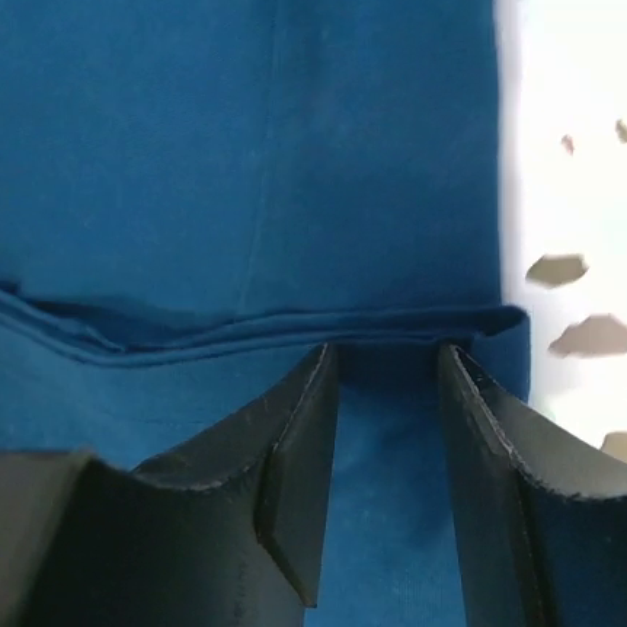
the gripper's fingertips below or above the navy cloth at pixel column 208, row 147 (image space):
below
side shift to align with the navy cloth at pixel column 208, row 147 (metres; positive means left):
0.044
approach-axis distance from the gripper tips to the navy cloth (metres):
0.035
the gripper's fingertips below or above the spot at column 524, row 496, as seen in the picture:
above
